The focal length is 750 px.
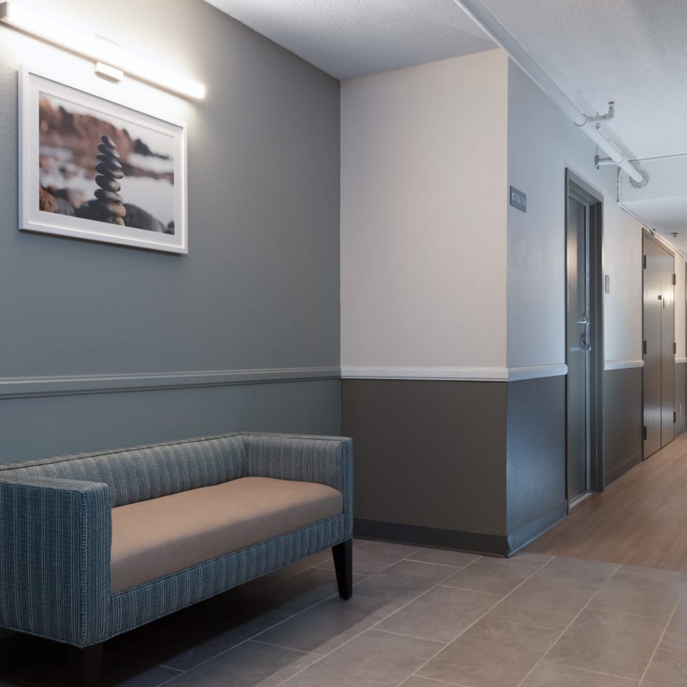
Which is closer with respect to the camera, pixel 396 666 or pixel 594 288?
pixel 396 666

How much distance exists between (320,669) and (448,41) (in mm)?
3063

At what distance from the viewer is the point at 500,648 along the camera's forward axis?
2695mm

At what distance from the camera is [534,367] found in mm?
4371

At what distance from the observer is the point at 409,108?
4.29 m

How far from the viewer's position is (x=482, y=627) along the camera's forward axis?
2904mm

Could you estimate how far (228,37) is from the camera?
11.9 feet

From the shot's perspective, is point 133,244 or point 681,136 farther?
point 681,136

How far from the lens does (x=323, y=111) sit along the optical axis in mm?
4367

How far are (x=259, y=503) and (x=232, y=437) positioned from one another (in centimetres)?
64

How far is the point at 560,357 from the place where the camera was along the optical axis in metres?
4.89

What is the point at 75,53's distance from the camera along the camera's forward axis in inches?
112

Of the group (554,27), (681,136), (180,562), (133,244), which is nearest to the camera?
(180,562)

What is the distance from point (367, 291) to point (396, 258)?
26 cm

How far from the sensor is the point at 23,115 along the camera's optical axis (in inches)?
103

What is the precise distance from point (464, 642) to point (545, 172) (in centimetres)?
294

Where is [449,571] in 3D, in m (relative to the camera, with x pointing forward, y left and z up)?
(3.67, -0.52, -1.11)

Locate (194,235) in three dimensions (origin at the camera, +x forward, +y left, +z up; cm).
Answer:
(341, 67, 49)

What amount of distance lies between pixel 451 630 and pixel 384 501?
145 cm

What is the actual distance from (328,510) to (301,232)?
1.68 metres

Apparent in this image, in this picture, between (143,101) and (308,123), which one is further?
(308,123)

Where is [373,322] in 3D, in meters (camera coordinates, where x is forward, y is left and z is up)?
(4.41, -0.18, 0.12)

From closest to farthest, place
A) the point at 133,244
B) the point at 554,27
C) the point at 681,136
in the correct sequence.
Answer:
the point at 133,244 → the point at 554,27 → the point at 681,136
